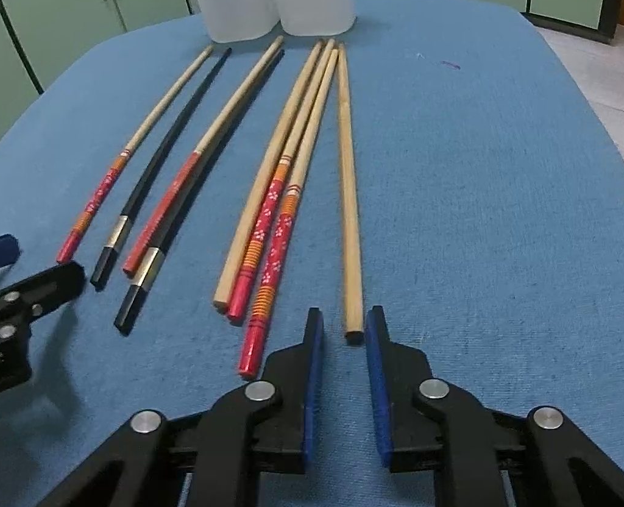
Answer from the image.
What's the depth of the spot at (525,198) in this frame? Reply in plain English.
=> I'd estimate 0.151 m.
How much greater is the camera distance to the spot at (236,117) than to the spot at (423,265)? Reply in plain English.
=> Around 0.081 m deeper.
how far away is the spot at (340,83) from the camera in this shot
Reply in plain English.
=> About 0.221 m from the camera.
